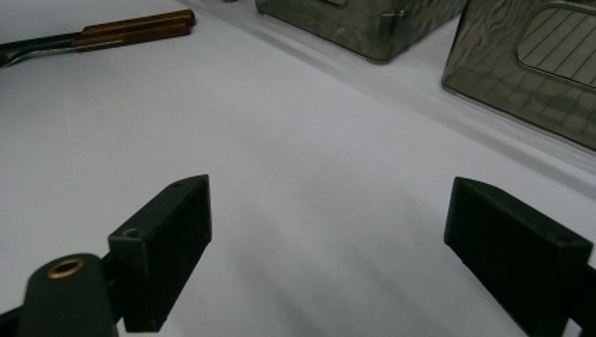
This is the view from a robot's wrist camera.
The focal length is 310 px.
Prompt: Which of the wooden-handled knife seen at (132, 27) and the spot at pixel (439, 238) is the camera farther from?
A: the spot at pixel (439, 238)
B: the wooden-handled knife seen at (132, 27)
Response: B

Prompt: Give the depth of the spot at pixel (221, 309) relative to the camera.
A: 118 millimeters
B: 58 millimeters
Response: A

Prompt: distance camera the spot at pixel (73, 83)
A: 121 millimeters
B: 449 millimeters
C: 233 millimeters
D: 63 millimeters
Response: C

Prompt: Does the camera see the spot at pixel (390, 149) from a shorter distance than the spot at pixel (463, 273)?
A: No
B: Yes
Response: A

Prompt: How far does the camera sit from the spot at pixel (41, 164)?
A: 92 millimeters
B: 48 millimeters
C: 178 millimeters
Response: C

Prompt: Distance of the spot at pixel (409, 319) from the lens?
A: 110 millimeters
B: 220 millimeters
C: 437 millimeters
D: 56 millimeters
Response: A

